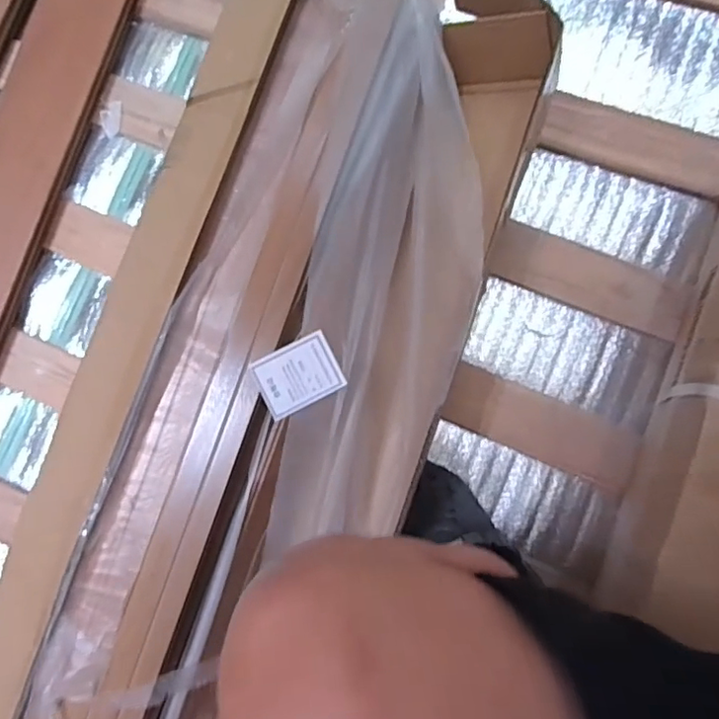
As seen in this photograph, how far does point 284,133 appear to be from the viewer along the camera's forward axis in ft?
1.95

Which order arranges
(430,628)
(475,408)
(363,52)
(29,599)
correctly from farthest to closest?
1. (475,408)
2. (363,52)
3. (29,599)
4. (430,628)

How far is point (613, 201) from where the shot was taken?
2.539 feet

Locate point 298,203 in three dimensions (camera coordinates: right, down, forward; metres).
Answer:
(-0.067, -0.161, 0.590)

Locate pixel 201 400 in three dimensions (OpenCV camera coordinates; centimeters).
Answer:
(-16.5, 4.3, 56.5)

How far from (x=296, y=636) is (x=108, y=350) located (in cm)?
42.2

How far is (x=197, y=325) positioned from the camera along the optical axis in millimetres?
577

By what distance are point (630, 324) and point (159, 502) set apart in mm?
598

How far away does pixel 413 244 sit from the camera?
0.64 metres

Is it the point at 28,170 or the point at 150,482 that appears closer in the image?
the point at 150,482

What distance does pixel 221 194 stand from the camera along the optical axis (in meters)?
0.59

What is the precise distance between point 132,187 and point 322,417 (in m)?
0.47

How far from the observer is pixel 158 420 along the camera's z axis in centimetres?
56.3

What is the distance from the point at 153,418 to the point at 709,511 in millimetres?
530

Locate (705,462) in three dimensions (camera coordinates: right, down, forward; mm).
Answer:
(307, 94, 543)

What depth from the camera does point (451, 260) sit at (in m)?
0.61

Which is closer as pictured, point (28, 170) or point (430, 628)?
point (430, 628)

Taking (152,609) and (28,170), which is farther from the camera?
(28,170)

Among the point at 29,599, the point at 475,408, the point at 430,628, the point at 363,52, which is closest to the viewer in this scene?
the point at 430,628

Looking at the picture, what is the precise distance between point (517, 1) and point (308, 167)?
29.8cm

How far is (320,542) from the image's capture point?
0.912ft

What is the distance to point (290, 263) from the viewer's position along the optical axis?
587 millimetres

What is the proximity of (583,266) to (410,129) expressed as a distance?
11.74 inches
